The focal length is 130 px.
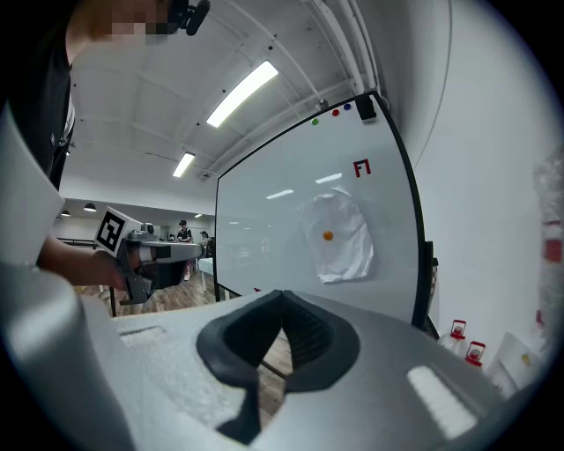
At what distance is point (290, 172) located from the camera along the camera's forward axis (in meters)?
0.571

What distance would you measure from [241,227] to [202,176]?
4289 millimetres

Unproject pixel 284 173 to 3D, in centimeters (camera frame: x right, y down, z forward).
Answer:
(0.8, -23.8, 59.4)

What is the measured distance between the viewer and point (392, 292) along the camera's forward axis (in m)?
0.294

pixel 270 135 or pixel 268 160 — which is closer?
pixel 268 160

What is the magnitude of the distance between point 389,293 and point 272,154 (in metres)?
0.762

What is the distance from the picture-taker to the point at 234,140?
2.896 meters

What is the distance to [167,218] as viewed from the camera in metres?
3.547

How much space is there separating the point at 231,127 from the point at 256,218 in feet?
9.661

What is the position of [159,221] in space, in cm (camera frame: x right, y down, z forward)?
(-404.1, -9.3, 348.2)

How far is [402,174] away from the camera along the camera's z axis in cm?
30.0

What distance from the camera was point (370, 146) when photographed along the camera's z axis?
0.360m

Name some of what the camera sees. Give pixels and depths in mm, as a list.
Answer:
- paper (343, 239): 401 mm

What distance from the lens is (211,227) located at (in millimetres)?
4621

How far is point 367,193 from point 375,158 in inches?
4.68

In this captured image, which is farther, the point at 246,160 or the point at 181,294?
the point at 181,294

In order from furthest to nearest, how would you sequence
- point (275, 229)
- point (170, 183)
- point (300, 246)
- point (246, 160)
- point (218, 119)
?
1. point (170, 183)
2. point (218, 119)
3. point (246, 160)
4. point (275, 229)
5. point (300, 246)

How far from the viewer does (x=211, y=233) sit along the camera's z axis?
4.603 metres
